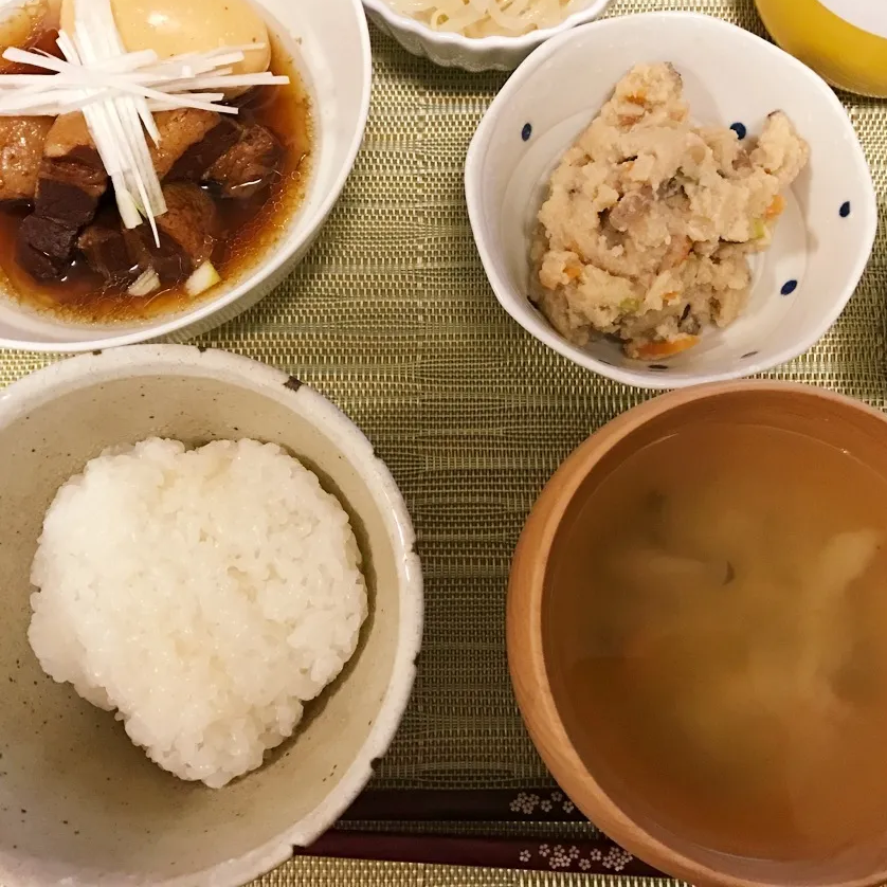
Query: Does the white rice at 197,598 measure less than 6in from side to side? Yes or no?
Result: Yes.
Query: I need the width of the white ceramic bowl at 713,97. Round it. Tell me briefly.
Result: Best guess: 4in.
Query: Planning a pinch grasp: is the okara dish at 657,219 narrower than the 1in finger gap? Yes or no?
Result: No.
